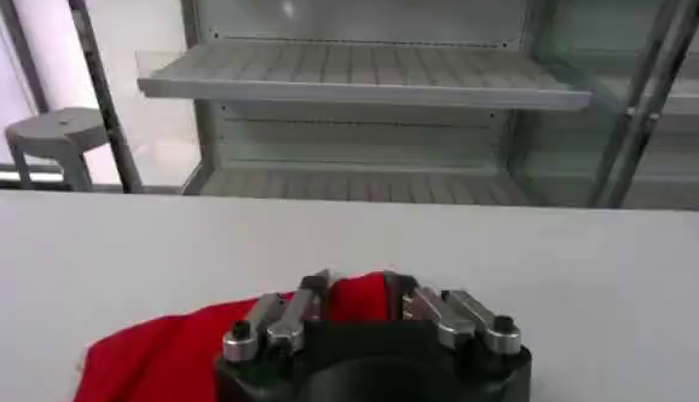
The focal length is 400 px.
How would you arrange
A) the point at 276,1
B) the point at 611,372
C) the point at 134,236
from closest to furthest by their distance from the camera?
the point at 611,372, the point at 134,236, the point at 276,1

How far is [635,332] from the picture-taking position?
0.190 m

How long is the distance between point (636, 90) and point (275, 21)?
0.796m

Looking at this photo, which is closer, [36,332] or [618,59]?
[36,332]

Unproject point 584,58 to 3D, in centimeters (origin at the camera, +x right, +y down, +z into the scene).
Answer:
(49.0, -29.6, 82.7)

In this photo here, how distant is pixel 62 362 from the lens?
0.165m

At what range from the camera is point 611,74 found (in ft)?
2.457

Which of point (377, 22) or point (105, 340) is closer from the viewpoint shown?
point (105, 340)

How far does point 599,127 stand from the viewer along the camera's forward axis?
0.781 metres

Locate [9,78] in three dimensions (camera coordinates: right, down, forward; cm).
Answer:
(-123.5, -44.5, 143.7)

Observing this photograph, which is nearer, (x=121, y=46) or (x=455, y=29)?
(x=121, y=46)

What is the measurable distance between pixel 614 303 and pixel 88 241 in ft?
0.949

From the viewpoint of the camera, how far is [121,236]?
23.2 centimetres

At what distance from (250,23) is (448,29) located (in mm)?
496

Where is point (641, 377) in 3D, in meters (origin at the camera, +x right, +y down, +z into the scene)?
(0.125, 0.075, 0.170)

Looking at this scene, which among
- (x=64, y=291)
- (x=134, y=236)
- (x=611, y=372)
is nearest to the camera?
(x=611, y=372)

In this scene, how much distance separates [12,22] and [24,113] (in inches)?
13.51

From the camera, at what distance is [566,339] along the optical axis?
185 mm

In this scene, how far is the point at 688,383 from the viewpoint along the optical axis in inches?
6.64

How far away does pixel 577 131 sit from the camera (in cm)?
84.6

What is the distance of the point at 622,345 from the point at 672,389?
2.3 centimetres

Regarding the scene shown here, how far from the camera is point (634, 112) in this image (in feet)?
2.326

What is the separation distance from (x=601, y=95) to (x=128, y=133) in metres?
0.939
